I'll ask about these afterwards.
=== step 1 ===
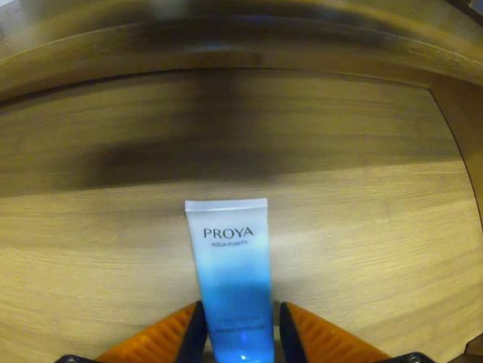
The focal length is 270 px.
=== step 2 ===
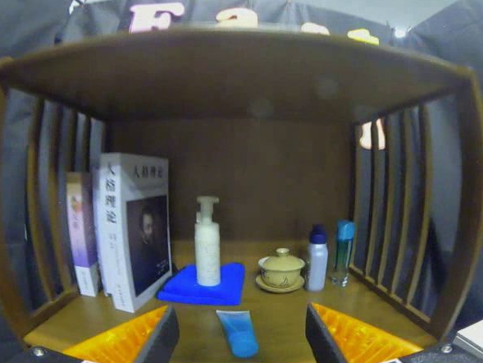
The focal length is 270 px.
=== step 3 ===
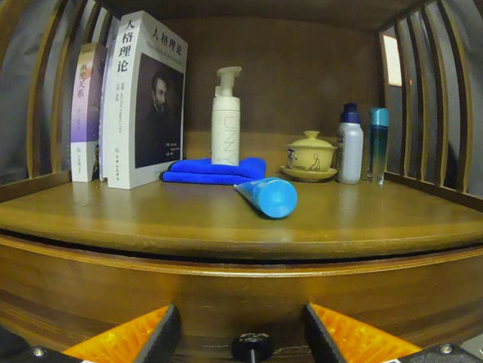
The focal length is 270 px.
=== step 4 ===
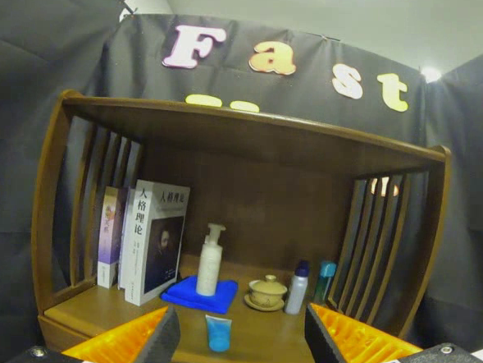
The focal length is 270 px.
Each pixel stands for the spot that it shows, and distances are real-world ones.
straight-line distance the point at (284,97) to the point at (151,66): 655 millimeters
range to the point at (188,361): 286 millimeters
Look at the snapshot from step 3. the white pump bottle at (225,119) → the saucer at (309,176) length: 154 millimeters
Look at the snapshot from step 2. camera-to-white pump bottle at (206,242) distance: 431 millimeters
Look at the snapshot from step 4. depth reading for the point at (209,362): 292 millimeters
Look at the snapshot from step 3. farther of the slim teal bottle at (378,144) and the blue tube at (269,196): the slim teal bottle
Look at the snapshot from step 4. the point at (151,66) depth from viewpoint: 1120 millimeters
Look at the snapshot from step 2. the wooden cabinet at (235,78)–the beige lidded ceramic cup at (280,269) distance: 332 millimeters
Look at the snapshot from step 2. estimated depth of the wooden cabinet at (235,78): 304 millimeters
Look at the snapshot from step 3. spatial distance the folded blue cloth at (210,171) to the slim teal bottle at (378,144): 274 millimeters
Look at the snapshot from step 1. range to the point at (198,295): 138 millimeters
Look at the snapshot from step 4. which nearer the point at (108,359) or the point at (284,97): the point at (108,359)
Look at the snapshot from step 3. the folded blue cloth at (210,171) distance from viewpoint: 358 millimeters
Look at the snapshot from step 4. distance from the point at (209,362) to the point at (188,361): 30 millimeters
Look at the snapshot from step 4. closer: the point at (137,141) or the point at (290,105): the point at (137,141)
